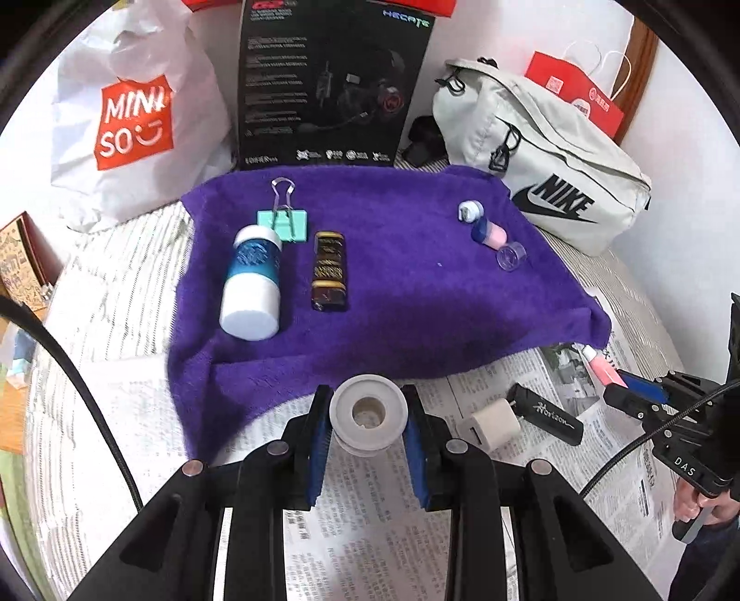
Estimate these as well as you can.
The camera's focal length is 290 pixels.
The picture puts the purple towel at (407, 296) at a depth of 21.7 centimeters.
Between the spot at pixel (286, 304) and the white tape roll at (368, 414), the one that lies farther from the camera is the spot at pixel (286, 304).
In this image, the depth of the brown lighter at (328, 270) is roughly 20.5 centimeters.
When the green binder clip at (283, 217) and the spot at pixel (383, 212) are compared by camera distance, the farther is the spot at pixel (383, 212).
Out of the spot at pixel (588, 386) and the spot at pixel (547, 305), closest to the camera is the spot at pixel (588, 386).
